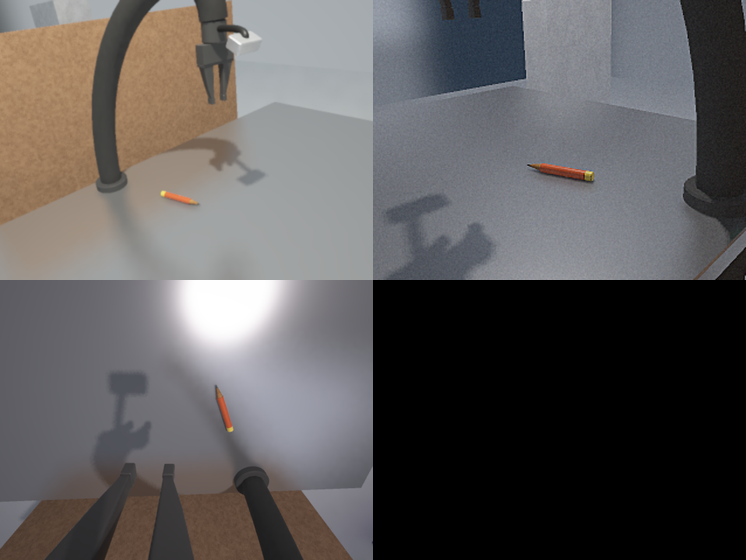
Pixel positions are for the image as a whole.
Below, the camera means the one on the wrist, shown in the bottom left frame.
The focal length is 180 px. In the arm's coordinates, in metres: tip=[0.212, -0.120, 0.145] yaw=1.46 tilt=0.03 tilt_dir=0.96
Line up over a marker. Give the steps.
Marker: at (223, 410)
Going straight down, the gripper lands at: (169, 393)
Offset right in the picture ≈ 0.118 m
Offset up in the picture ≈ -0.031 m
Picture right, in the arm's axes = (cos(yaw), sin(yaw)) = (cos(1.46), sin(1.46)) = (0.111, 0.994)
Picture up, in the arm's axes = (-sin(yaw), cos(yaw)) = (-0.994, 0.111)
Move = offset right * picture right + offset up * picture up = 0.118 * (0.111, 0.994) + (-0.031) * (-0.994, 0.111) = (0.044, 0.114) m
Goal = tip + move = (0.212, -0.120) + (0.044, 0.114) = (0.256, -0.006) m
Length of the move = sqrt(0.044^2 + 0.114^2) = 0.122 m
Lined up before the move (within 0.02 m)? 0.122 >= 0.02, so no
